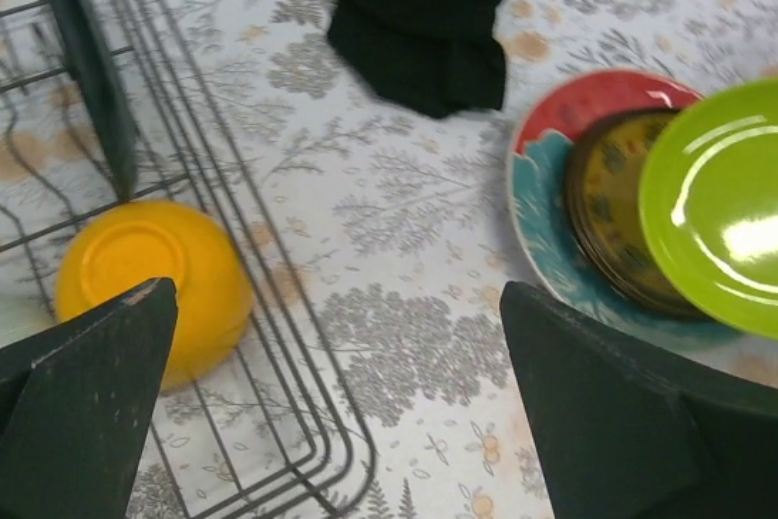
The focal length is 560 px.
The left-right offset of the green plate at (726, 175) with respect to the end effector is 23.3 centimeters right.
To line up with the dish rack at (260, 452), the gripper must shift left.
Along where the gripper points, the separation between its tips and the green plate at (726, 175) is 15.8 centimeters.
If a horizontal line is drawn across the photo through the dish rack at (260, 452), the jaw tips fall above it.
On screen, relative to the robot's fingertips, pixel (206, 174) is higher.
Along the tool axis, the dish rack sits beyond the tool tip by 2.7 centimeters.
